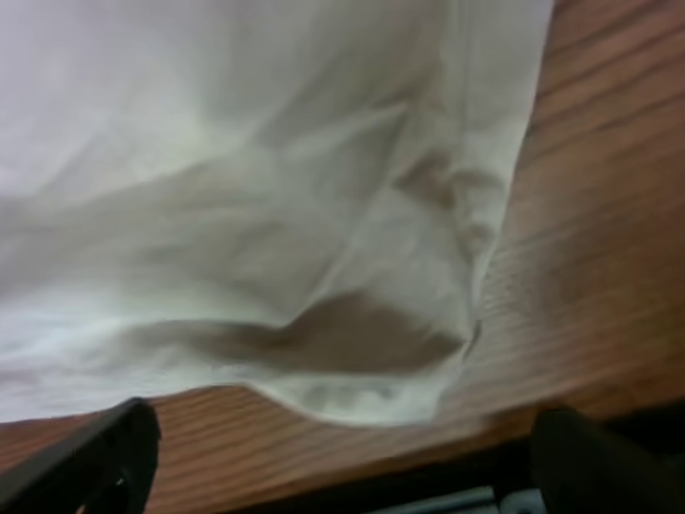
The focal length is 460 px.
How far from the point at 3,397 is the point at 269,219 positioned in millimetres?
162

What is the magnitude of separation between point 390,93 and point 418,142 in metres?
0.02

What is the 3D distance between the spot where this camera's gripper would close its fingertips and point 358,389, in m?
0.10

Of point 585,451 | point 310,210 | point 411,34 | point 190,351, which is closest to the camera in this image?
point 585,451

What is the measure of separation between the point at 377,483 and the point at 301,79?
0.631 ft

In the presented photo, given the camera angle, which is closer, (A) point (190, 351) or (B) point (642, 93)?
(B) point (642, 93)

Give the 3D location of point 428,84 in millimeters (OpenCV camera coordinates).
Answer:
(27, -54, 145)

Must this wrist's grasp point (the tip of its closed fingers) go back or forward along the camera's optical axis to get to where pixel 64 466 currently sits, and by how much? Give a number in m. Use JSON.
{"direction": "back", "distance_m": 0.030}

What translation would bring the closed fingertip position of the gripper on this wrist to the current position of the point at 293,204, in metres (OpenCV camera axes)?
(-0.018, -0.053, 0.072)

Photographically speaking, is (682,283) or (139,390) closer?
(682,283)

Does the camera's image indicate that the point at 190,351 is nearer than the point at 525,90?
No

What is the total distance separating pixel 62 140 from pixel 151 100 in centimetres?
3.7

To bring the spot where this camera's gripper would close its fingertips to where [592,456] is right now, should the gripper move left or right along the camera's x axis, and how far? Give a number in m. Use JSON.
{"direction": "right", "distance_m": 0.039}

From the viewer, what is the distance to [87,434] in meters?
0.07

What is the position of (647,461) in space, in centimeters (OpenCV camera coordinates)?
(4.4, 3.0, 6.7)

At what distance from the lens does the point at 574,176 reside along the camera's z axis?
0.518ft

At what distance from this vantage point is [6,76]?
15.2cm

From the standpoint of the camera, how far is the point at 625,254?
17.0 cm

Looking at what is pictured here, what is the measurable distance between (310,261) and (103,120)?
87 millimetres

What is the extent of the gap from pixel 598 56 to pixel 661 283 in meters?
0.09

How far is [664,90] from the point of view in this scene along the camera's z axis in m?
0.14

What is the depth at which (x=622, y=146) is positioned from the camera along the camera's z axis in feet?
0.50

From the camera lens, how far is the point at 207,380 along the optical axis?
0.20m

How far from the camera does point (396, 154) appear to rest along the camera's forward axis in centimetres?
15.6

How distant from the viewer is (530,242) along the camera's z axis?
0.17 metres

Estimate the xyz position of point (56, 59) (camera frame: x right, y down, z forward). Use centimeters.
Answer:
(-9.3, -6.4, 14.9)

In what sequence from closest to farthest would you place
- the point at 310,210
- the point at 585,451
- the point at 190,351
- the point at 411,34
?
1. the point at 585,451
2. the point at 411,34
3. the point at 310,210
4. the point at 190,351
